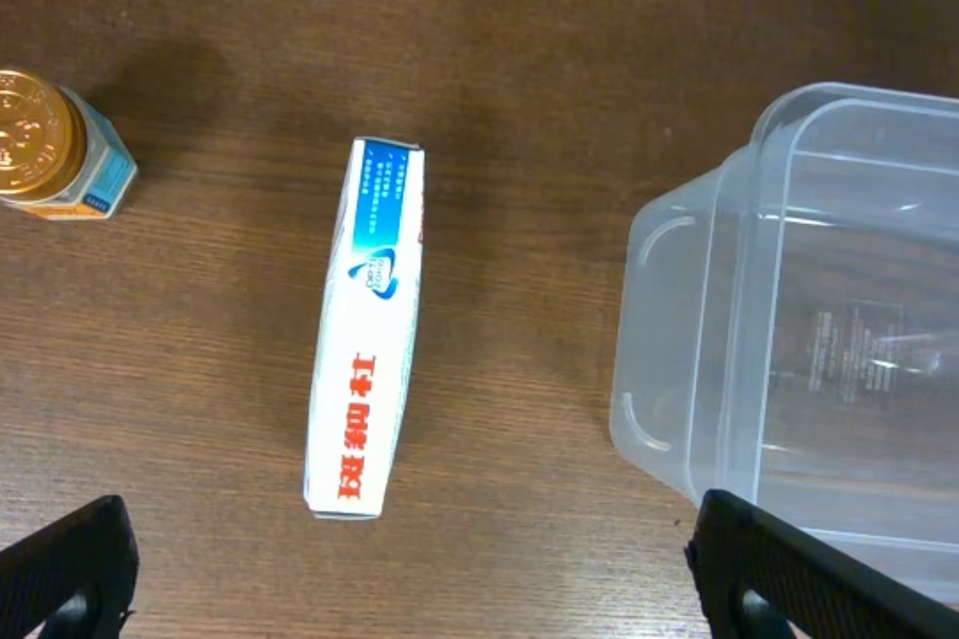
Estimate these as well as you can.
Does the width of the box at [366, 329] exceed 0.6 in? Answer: yes
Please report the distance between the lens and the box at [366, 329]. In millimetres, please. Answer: Depth: 187 mm.
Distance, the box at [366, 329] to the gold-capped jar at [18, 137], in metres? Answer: About 0.120 m apart.
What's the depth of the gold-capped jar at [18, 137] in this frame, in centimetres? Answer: 17.3 cm or so.
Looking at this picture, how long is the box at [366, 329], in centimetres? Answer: Around 12.2 cm, longest side.
